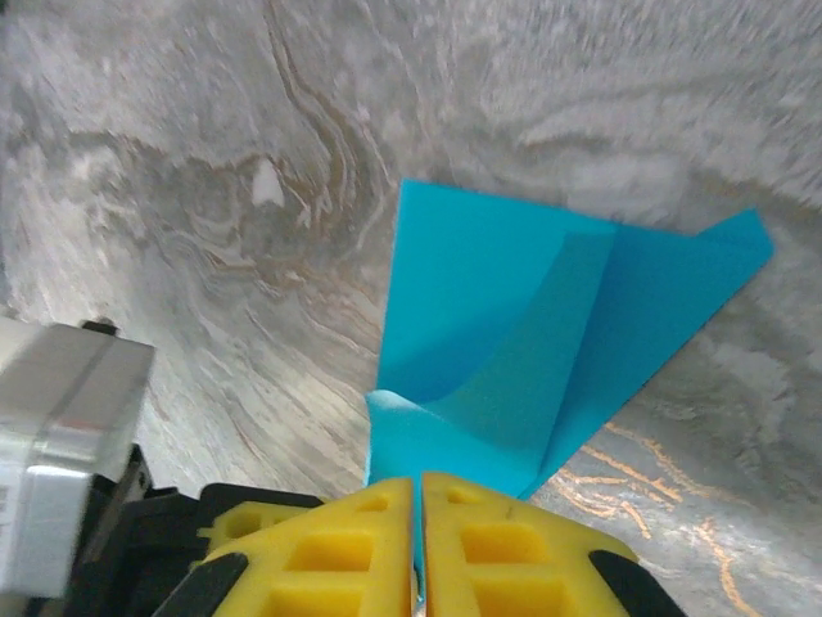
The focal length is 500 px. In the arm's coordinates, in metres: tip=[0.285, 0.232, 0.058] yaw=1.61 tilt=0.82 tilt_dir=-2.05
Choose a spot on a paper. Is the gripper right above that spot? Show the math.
Paper: pixel (532, 315)
Spot straight below the gripper: (531, 441)
Error right in the picture: about 0.001 m
Error up in the picture: about 0.031 m
Picture right, in the arm's axes = (cos(yaw), sin(yaw)) = (cos(1.61), sin(1.61)) = (-0.039, 0.999)
Picture up, in the arm's axes = (-sin(yaw), cos(yaw)) = (-0.999, -0.039)
Move = error right * picture right + error up * picture up = 0.001 * (-0.039, 0.999) + 0.031 * (-0.999, -0.039) = (-0.031, 0.000) m
Target = tip + move = (0.285, 0.232) + (-0.031, 0.000) = (0.254, 0.232) m
Distance to move = sqrt((-0.031)^2 + 0.000^2) = 0.031 m
Lined up (within 0.02 m)? 0.031 >= 0.02, so no
